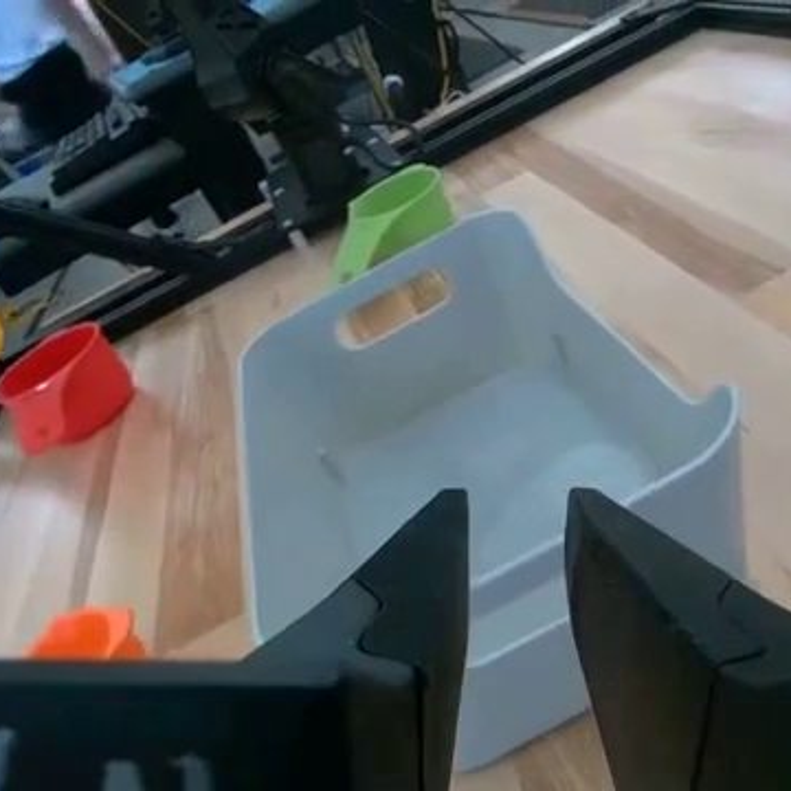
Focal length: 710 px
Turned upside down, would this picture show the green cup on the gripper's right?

Yes.

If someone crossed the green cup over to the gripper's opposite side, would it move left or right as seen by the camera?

Right.

